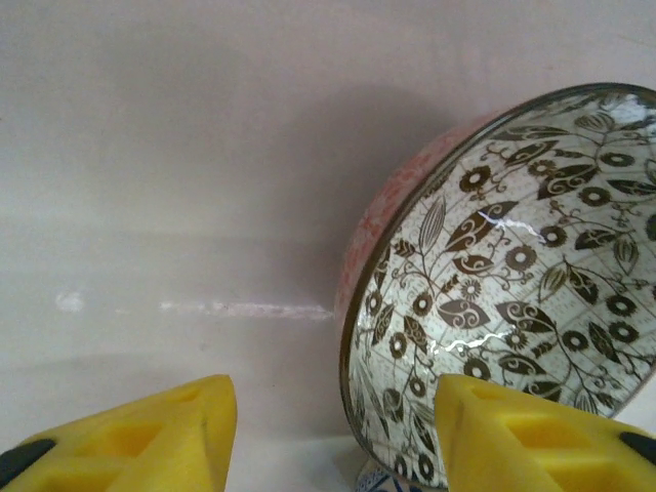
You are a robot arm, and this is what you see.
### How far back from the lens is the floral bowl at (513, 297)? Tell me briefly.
Looks like 15.6 centimeters.

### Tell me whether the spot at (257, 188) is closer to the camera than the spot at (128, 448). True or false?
false

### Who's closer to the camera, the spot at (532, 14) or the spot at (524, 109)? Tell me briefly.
The spot at (524, 109), by the look of it.

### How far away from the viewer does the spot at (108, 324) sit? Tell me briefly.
12.3 centimeters or so.

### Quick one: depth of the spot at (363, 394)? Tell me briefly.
The camera is 10.5 centimeters from the spot at (363, 394).

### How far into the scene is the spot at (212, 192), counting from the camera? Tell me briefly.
Looks like 11.9 centimeters.

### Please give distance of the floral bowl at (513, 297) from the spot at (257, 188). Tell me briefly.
I'd say 10.6 centimeters.

